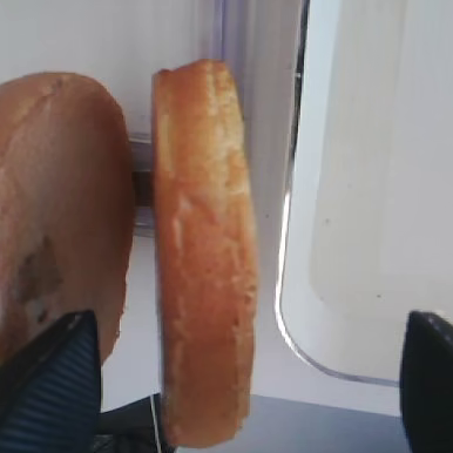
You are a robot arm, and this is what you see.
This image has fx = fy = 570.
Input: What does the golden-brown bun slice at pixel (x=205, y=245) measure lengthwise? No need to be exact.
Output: approx. 3 inches
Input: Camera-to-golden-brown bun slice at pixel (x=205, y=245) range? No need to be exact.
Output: approx. 4 inches
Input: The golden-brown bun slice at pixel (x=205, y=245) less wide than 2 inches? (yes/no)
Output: yes
